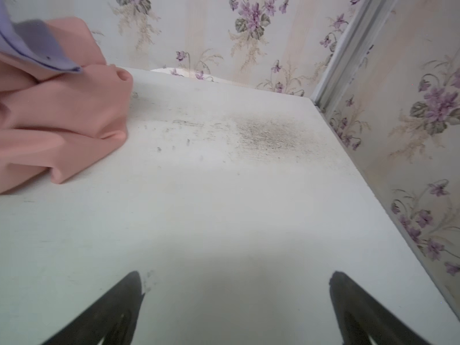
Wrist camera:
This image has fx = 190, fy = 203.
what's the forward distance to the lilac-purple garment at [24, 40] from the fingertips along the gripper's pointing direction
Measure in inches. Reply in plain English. The approach-axis offset between the TCP and the lilac-purple garment at [24, 40] is 3.4 in.
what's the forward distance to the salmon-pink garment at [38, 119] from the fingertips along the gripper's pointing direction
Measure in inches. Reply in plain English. The approach-axis offset between the TCP and the salmon-pink garment at [38, 119] is 4.5 in.
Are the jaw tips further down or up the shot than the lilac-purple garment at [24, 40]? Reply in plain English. In the shot, the jaw tips appear further down.
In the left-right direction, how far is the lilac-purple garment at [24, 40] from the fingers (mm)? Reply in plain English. To line the gripper up with the lilac-purple garment at [24, 40], it needs to move 132 mm to the left.
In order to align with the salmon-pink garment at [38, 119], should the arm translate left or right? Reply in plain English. With respect to the fingers, the salmon-pink garment at [38, 119] is located on the left.
